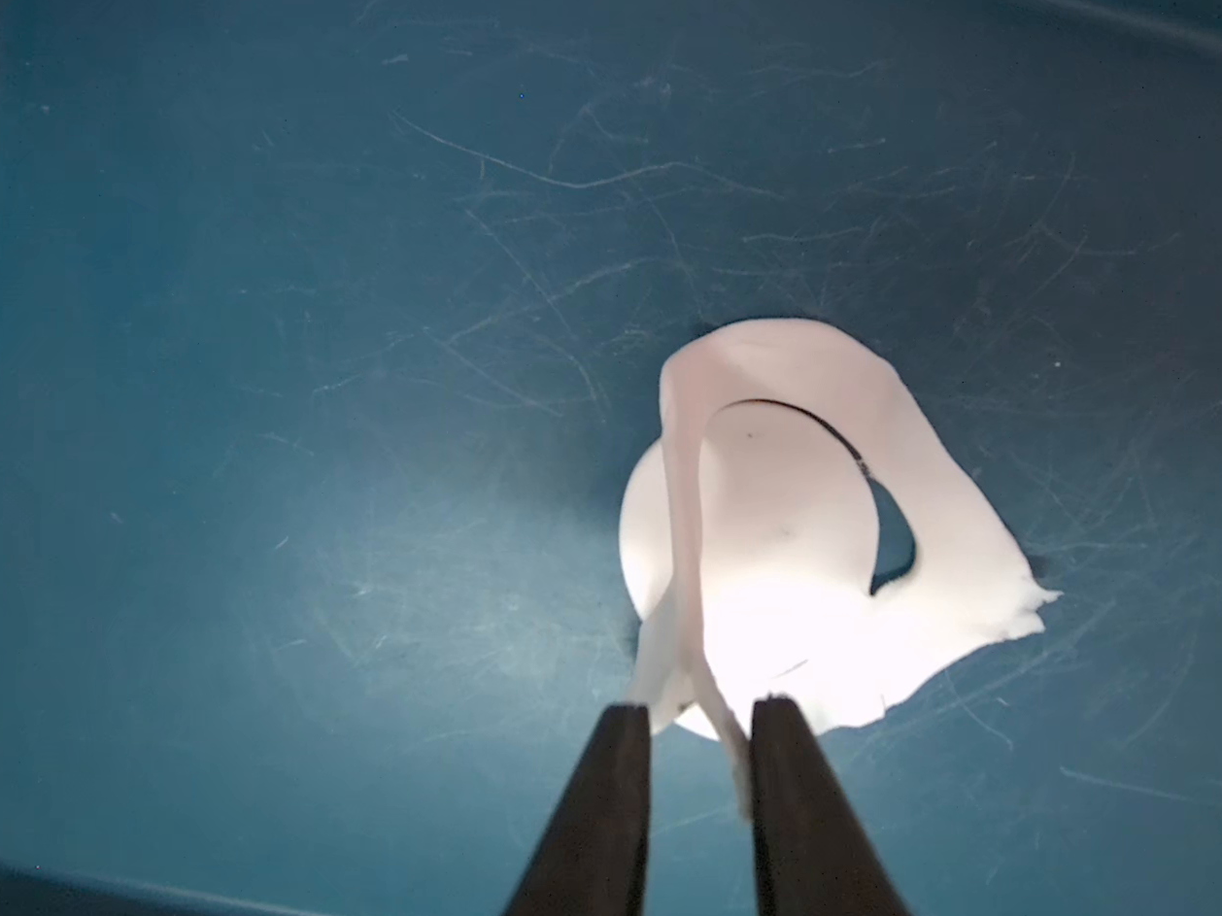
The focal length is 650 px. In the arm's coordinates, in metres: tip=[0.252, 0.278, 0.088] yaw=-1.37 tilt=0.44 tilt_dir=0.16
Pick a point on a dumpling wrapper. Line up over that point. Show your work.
Dumpling wrapper: pixel (774, 534)
Going straight down, the gripper lands at: (690, 597)
Gap right in the picture ≈ 0.020 m
Gap up in the picture ≈ 0.014 m
Picture right, in the arm's axes = (cos(yaw), sin(yaw)) = (cos(-1.37), sin(-1.37)) = (0.199, -0.980)
Picture up, in the arm's axes = (-sin(yaw), cos(yaw)) = (0.980, 0.199)
Move = gap right × picture right + gap up × picture up = 0.020 × (0.199, -0.980) + 0.014 × (0.980, 0.199) = (0.018, -0.017) m
New position = tip + move = (0.252, 0.278) + (0.018, -0.017) = (0.270, 0.261) m
Length of the move = √(0.018² + (-0.017)²) = 0.025 m
Lined up before the move (within 0.02 m)? 0.025 ≥ 0.02, so no
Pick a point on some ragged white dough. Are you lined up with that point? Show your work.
Ragged white dough: pixel (946, 534)
Going straight down, the gripper lands at: (690, 597)
Gap right in the picture ≈ 0.064 m
Gap up in the picture ≈ 0.014 m
Picture right, in the arm's axes = (cos(yaw), sin(yaw)) = (cos(-1.37), sin(-1.37)) = (0.199, -0.980)
Picture up, in the arm's axes = (-sin(yaw), cos(yaw)) = (0.980, 0.199)
Move = gap right × picture right + gap up × picture up = 0.064 × (0.199, -0.980) + 0.014 × (0.980, 0.199) = (0.026, -0.060) m
New position = tip + move = (0.252, 0.278) + (0.026, -0.060) = (0.278, 0.218) m
Length of the move = √(0.026² + (-0.060)²) = 0.065 m
Lined up (within 0.02 m)? 0.065 ≥ 0.02, so no
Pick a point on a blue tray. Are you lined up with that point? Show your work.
Blue tray: pixel (260, 263)
Going straight down, the gripper lands at: (690, 597)
Gap right in the picture ≈ -0.103 m
Gap up in the picture ≈ 0.075 m
Picture right, in the arm's axes = (cos(yaw), sin(yaw)) = (cos(-1.37), sin(-1.37)) = (0.199, -0.980)
Picture up, in the arm's axes = (-sin(yaw), cos(yaw)) = (0.980, 0.199)
Move = gap right × picture right + gap up × picture up = -0.103 × (0.199, -0.980) + 0.075 × (0.980, 0.199) = (0.053, 0.116) m
New position = tip + move = (0.252, 0.278) + (0.053, 0.116) = (0.305, 0.394) m
Length of the move = √(0.053² + 0.116²) = 0.128 m
Lined up (within 0.02 m)? 0.128 ≥ 0.02, so no
